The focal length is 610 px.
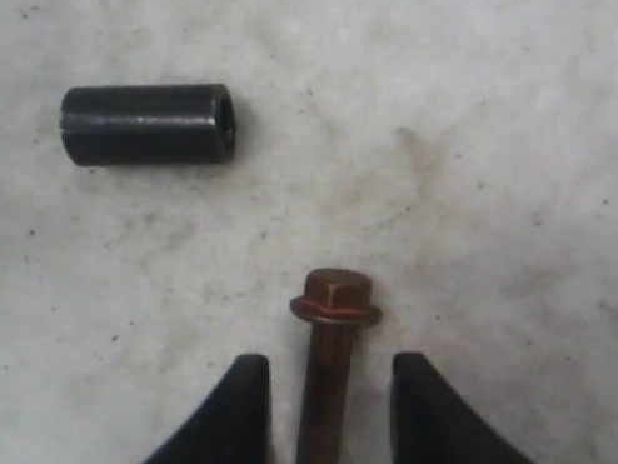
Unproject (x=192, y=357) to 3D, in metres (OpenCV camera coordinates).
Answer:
(-0.028, 0.030, 0.149)

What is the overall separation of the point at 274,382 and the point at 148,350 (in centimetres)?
3.1

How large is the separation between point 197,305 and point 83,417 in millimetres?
39

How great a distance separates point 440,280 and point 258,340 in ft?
0.150

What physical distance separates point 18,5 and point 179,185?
0.187 feet

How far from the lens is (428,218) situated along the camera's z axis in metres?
0.141

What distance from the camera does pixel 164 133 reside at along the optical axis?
13.1 cm

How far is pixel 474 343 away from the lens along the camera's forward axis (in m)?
0.142

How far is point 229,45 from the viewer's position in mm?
144

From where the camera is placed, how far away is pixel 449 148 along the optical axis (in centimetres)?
14.0

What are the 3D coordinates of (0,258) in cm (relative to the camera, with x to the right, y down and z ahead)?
(-7.5, 0.6, 15.2)

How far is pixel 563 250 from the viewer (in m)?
0.139

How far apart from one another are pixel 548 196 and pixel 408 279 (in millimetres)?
37

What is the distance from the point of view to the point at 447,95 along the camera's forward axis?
139mm

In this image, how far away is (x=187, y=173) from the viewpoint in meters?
0.146

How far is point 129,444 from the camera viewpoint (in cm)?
15.2

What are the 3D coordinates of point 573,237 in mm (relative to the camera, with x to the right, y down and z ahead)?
(60, 1, 138)

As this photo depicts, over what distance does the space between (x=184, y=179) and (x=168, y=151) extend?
0.57 inches
